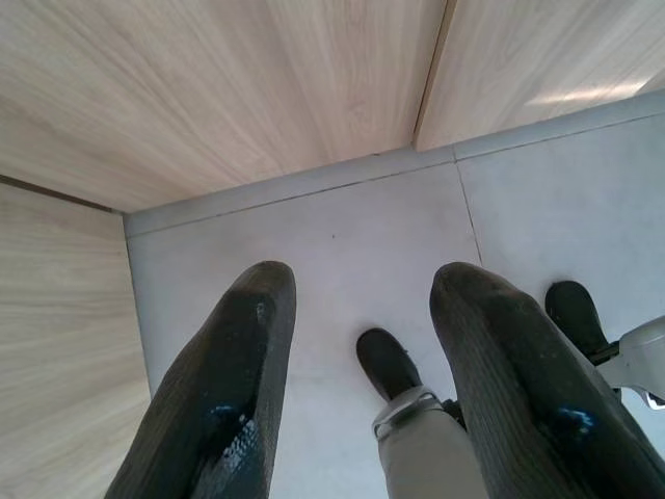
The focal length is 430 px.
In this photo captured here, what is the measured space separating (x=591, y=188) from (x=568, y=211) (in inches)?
2.06

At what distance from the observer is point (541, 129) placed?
0.693 metres

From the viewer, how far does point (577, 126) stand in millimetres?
688

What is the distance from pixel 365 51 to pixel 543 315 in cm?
37.3

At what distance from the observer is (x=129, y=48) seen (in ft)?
1.057

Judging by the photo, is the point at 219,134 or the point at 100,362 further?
the point at 100,362

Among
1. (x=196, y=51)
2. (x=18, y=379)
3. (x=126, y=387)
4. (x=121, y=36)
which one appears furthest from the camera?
(x=126, y=387)

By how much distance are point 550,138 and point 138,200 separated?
2.201 feet

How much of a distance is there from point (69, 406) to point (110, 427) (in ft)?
0.276

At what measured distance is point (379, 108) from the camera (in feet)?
1.704

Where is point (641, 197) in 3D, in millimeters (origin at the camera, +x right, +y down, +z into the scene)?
(489, -82, 672)

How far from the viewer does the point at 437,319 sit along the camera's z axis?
0.099 m

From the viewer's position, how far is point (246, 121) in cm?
48.2

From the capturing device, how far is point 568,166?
686 mm

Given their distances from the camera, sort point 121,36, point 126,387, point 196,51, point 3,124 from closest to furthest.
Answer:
point 121,36, point 196,51, point 3,124, point 126,387

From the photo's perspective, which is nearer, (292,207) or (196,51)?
(196,51)

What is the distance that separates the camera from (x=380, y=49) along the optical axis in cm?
39.1

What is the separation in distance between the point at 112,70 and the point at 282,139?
23.8 centimetres

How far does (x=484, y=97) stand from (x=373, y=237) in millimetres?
279

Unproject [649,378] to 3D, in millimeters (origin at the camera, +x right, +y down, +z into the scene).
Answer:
(328, 137, 439)

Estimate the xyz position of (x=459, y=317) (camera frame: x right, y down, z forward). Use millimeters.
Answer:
(24, 14, 83)

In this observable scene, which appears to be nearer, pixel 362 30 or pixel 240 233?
pixel 362 30

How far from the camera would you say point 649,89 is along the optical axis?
65.6 cm
